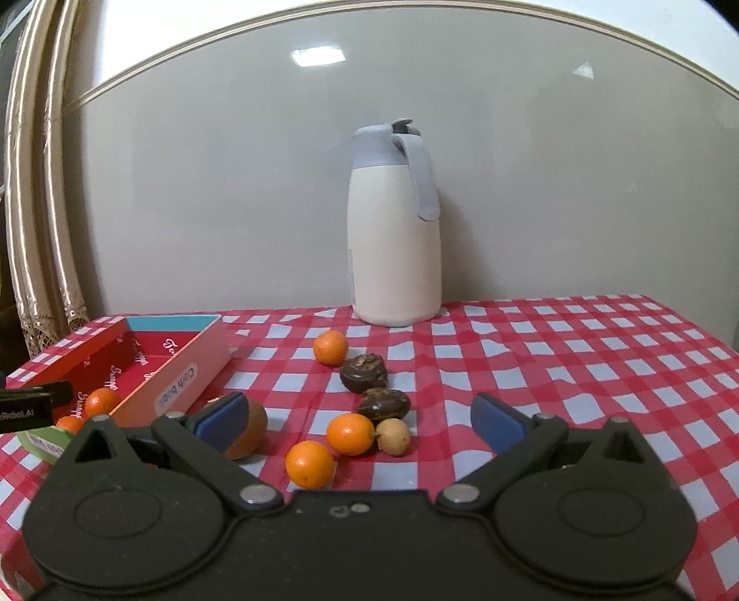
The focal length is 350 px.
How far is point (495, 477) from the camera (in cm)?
6.1
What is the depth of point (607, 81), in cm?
39.9
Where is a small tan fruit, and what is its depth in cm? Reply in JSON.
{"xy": [394, 437], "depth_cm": 22.4}
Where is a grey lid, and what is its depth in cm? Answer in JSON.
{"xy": [377, 148], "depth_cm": 38.8}
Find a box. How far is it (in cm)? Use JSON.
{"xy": [185, 375], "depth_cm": 29.2}
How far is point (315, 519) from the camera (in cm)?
5.1
